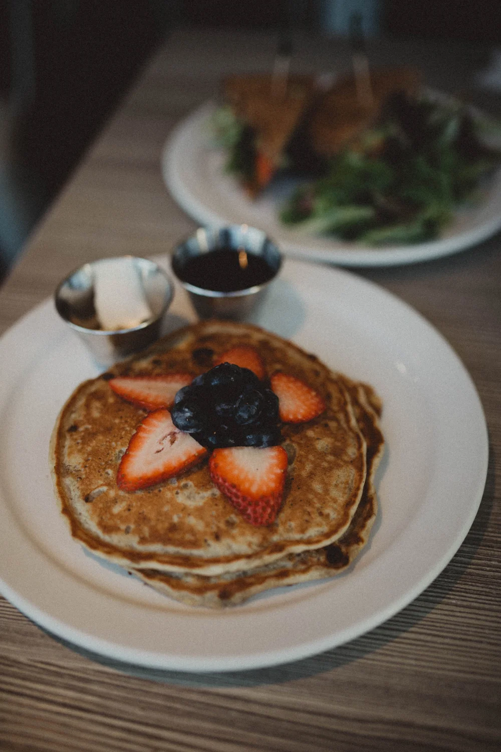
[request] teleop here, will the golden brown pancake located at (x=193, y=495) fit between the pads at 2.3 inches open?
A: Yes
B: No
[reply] B
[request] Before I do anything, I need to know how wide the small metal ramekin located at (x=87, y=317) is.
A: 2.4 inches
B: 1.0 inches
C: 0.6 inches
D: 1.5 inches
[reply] A
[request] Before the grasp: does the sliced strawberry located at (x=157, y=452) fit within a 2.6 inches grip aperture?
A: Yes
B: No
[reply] A
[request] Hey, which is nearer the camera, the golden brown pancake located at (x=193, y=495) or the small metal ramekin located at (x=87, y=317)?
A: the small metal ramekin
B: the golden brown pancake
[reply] B
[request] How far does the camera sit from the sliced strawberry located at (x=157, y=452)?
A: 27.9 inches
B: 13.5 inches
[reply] B
